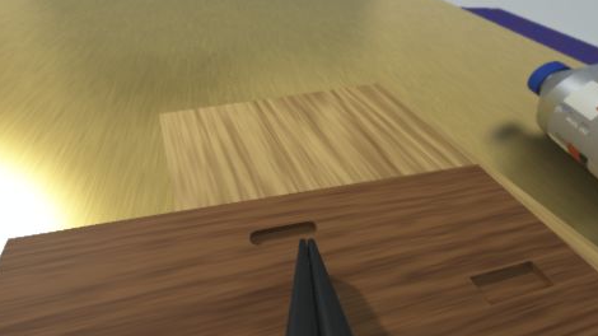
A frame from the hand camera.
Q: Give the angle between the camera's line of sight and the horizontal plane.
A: 43°
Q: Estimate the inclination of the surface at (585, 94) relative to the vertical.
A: 30°
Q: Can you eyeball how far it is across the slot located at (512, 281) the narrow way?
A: 1 cm
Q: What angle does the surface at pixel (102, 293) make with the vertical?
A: 90°
